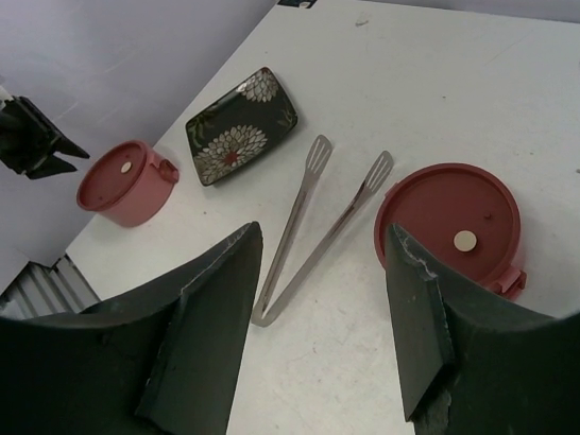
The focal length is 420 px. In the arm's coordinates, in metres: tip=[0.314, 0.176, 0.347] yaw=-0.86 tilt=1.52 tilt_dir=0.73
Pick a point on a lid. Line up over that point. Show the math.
Lid: at (457, 209)
Going straight down, the gripper lands at: (469, 391)
Error right in the image ≈ 0.026 m (measured in the arm's xy plane; from this camera angle, the point appears left of the landing spot)
Error up in the image ≈ 0.157 m
Image right, in the arm's axes = (cos(yaw), sin(yaw)) = (cos(-0.86), sin(-0.86)) = (0.652, -0.758)
Image up, in the arm's axes = (-sin(yaw), cos(yaw)) = (0.758, 0.652)
Move = error right · image right + error up · image up = 0.026 · (0.652, -0.758) + 0.157 · (0.758, 0.652) = (0.136, 0.083) m
New position = tip + move = (0.314, 0.176) + (0.136, 0.083) = (0.450, 0.259) m
Length of the move = √(0.136² + 0.083²) = 0.159 m
Lined up already (within 0.02 m)? 0.159 ≥ 0.02, so no
